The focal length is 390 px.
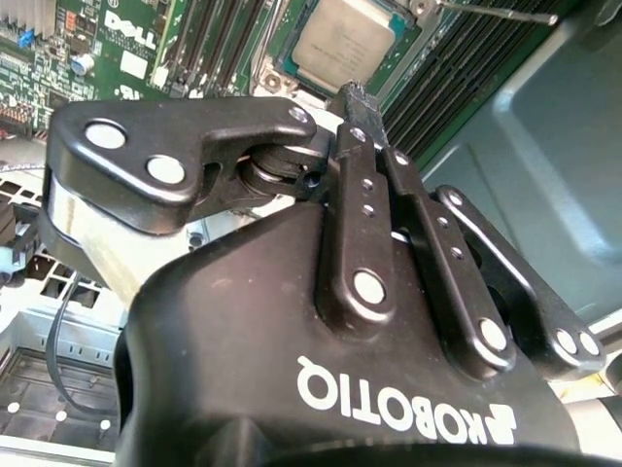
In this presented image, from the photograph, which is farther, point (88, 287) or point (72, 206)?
point (88, 287)

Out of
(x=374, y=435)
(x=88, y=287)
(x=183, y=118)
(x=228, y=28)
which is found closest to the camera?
(x=374, y=435)

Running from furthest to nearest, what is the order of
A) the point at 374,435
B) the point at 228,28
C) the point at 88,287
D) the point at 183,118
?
1. the point at 88,287
2. the point at 228,28
3. the point at 183,118
4. the point at 374,435

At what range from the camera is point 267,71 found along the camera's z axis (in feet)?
0.655

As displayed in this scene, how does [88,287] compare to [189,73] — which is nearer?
[189,73]

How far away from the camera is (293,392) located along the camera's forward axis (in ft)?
0.200

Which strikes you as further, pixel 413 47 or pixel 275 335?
pixel 413 47

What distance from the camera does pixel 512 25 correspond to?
0.192 m

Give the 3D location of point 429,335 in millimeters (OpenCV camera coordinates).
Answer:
(26, 23, 84)

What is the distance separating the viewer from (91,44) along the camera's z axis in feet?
0.623

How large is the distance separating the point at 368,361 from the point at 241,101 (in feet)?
0.270

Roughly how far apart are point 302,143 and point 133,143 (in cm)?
5.5

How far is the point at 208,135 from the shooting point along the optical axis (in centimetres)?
9.7

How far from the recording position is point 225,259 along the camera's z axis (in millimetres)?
74

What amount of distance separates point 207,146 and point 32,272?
0.825 feet

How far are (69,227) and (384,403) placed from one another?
0.258ft

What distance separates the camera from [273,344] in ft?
0.215

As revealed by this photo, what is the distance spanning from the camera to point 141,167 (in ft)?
0.257

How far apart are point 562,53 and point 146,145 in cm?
21.0

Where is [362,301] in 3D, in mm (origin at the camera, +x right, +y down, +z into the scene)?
(10, 13, 71)

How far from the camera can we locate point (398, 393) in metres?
0.070

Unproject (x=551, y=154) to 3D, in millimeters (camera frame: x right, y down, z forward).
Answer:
(117, -36, 184)

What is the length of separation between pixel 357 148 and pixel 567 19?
15.4cm
